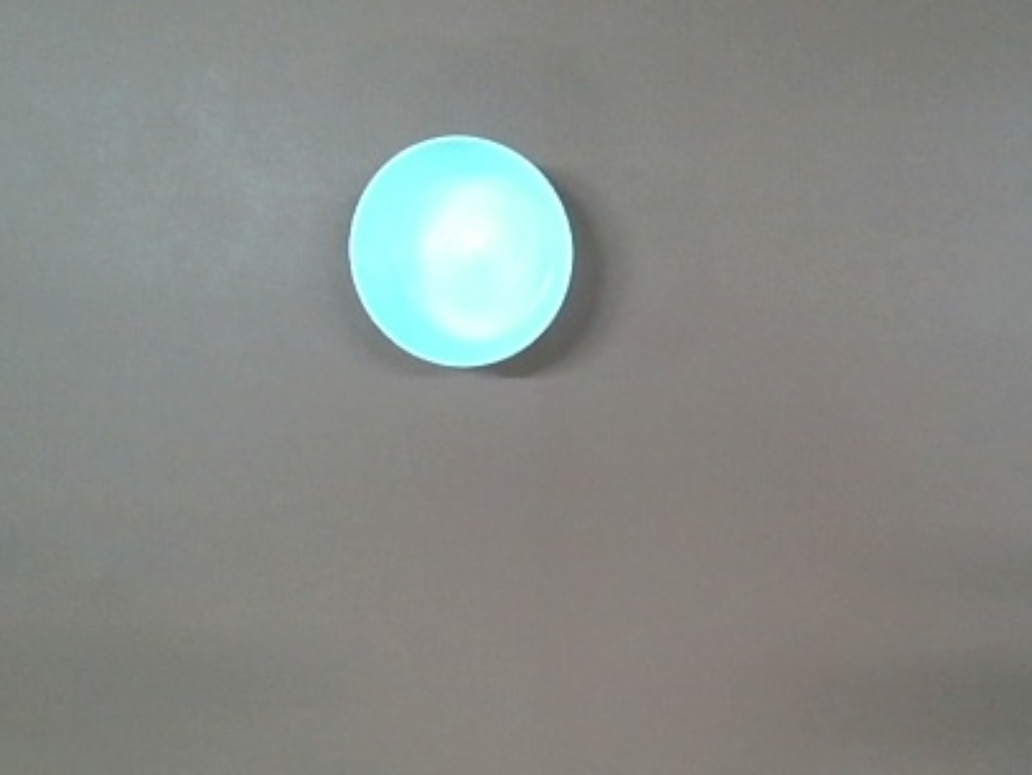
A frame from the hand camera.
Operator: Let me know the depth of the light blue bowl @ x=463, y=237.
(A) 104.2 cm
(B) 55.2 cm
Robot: B
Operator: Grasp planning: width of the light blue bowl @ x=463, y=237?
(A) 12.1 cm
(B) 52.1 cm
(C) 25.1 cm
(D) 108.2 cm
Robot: A
